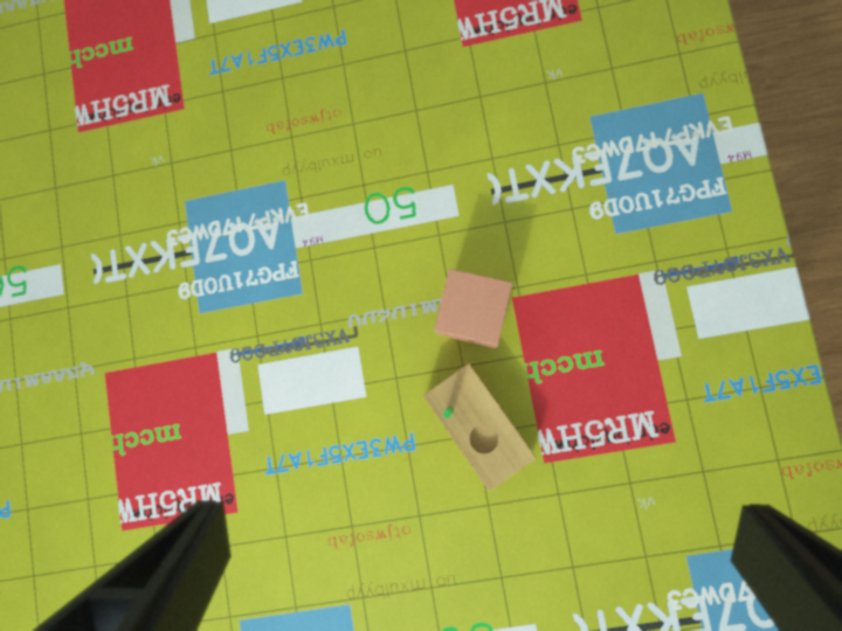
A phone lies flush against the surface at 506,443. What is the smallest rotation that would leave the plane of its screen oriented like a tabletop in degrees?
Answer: About 0°.
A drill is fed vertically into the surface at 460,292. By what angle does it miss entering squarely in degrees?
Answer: About 0°.
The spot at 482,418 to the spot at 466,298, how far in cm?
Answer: About 7 centimetres.
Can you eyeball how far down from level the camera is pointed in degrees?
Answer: About 82°.
